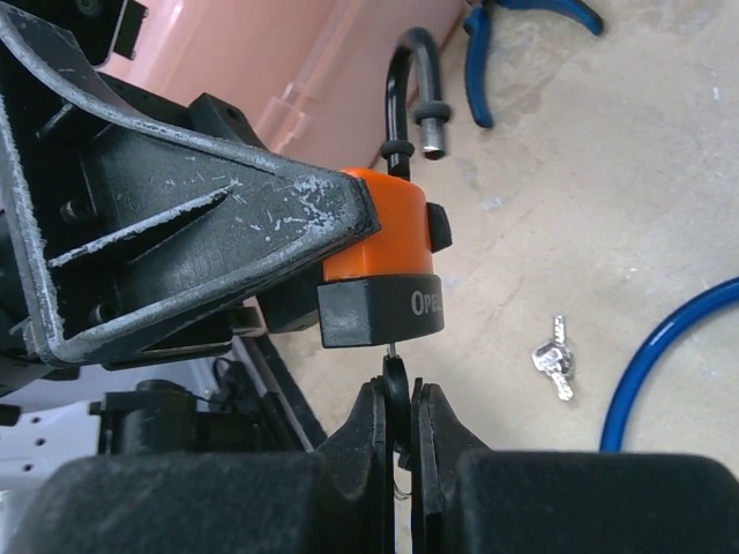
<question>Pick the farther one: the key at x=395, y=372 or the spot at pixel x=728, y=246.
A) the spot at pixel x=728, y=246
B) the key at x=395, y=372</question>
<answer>A)</answer>
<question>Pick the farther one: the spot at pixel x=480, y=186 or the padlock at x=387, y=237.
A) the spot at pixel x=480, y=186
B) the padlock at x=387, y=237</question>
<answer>A)</answer>
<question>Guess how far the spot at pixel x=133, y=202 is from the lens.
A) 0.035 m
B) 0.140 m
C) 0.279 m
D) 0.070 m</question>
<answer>B)</answer>
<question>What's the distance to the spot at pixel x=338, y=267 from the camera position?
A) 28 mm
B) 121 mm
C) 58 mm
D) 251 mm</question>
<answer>B)</answer>
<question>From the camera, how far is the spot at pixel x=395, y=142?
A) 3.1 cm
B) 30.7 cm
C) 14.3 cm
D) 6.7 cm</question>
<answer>C)</answer>
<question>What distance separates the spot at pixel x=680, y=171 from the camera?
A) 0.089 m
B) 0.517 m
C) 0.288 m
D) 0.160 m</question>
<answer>C)</answer>
